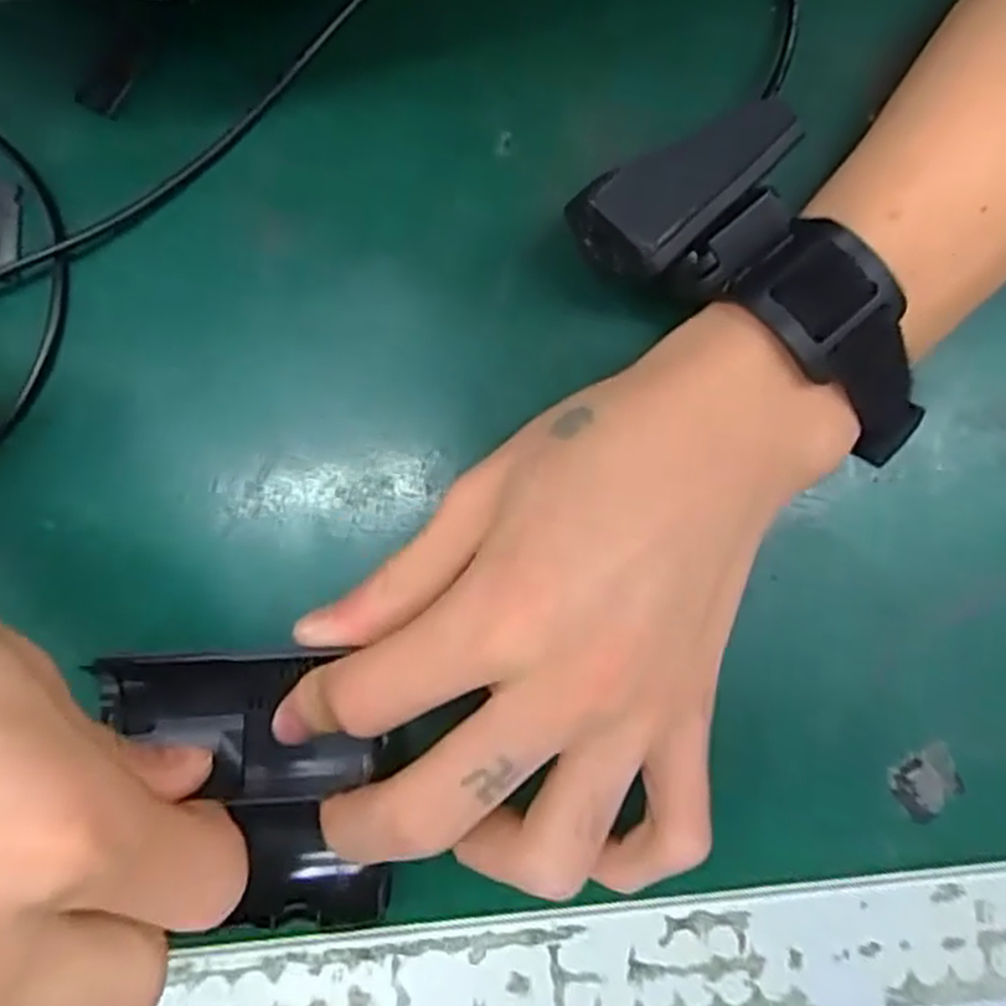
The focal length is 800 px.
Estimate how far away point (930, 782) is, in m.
0.230
